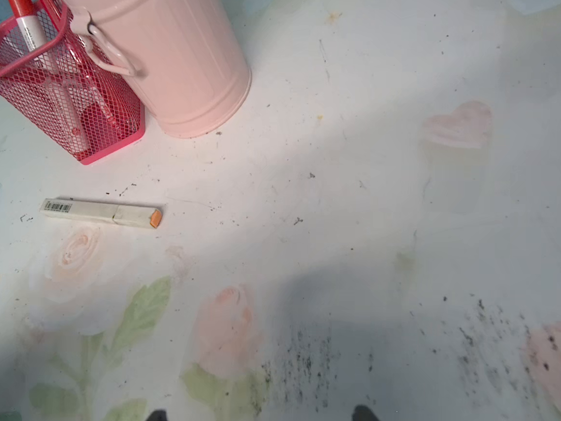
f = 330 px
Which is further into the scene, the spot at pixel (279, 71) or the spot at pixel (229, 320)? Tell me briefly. Looks like the spot at pixel (279, 71).
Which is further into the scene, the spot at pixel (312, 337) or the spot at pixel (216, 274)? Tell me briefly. Looks like the spot at pixel (216, 274).
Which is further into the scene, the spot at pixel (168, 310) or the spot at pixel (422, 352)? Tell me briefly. Looks like the spot at pixel (168, 310).
